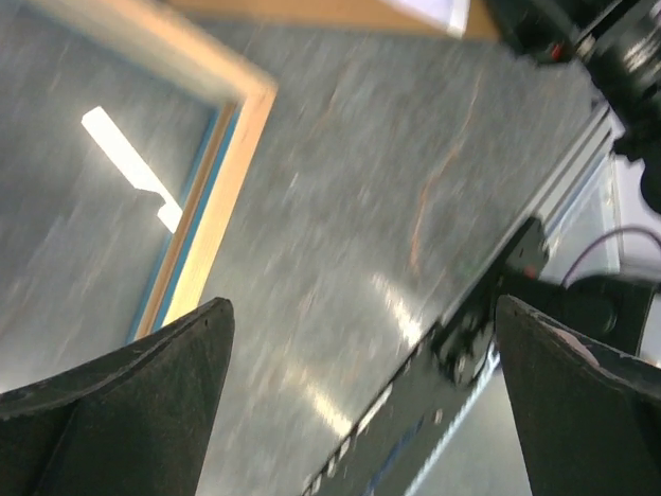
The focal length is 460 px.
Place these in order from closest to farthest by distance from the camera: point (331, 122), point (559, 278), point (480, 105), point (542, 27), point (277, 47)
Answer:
point (277, 47), point (331, 122), point (542, 27), point (480, 105), point (559, 278)

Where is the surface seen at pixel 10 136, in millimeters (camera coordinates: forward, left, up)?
(195, 129, 45)

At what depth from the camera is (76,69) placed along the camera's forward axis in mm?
204

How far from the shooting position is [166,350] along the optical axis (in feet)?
0.34

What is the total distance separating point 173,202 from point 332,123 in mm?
112

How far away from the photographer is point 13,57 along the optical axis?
191 millimetres

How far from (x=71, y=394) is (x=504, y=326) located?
111 millimetres

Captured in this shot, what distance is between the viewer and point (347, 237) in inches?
12.67

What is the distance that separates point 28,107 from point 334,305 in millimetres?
206

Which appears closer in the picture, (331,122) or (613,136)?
(331,122)

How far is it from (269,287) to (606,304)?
262 millimetres

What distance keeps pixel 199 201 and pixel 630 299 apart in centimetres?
32.3

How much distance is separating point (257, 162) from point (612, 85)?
0.823 feet

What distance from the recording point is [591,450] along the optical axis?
0.08m

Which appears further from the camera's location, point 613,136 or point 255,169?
point 613,136

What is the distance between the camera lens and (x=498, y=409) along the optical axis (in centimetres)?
52.1

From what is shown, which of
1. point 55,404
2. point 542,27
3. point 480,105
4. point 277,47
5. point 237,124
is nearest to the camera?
point 55,404

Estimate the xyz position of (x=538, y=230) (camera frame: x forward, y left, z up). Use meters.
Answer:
(0.482, -0.228, 0.019)

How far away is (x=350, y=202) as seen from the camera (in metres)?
0.32

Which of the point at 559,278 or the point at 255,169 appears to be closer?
the point at 255,169

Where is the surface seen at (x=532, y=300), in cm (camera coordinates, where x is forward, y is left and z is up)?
(40.0, -18.3, -4.7)

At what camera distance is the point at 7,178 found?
0.20m

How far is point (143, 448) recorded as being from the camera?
0.09 m
